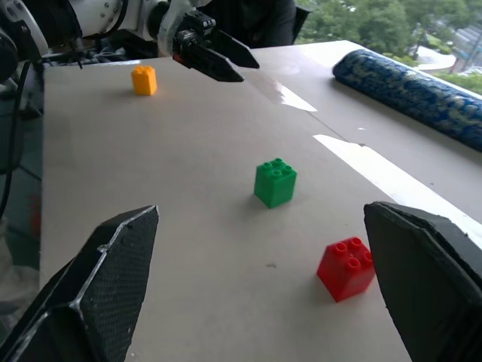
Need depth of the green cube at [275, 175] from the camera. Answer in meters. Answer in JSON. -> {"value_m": 0.280}
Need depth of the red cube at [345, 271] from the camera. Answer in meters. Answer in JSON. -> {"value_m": 0.209}
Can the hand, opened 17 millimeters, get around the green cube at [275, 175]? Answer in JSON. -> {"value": false}
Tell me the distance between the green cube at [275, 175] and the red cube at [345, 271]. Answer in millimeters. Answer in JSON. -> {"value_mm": 108}
